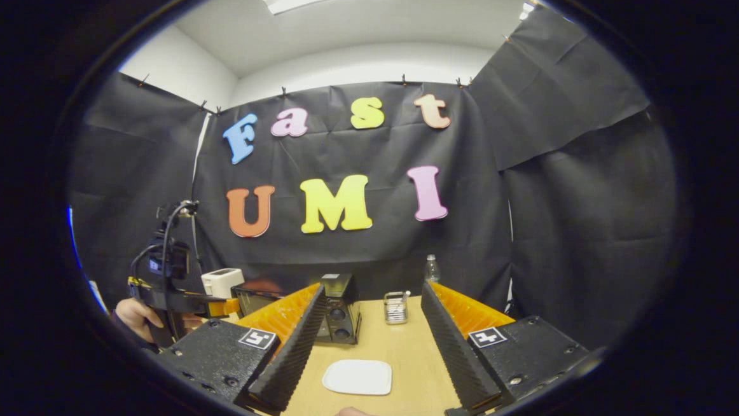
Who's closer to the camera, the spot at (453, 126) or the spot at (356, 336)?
spot at (356, 336)
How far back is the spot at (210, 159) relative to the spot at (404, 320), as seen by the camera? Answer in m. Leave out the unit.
0.477
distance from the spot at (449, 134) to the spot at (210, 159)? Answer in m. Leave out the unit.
1.560
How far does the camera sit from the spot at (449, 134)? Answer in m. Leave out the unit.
1.057
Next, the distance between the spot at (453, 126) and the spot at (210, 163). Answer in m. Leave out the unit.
1.588
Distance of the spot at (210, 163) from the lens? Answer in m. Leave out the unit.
1.042
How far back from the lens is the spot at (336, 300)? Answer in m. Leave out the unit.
0.439
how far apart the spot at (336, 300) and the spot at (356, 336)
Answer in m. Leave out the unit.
0.162
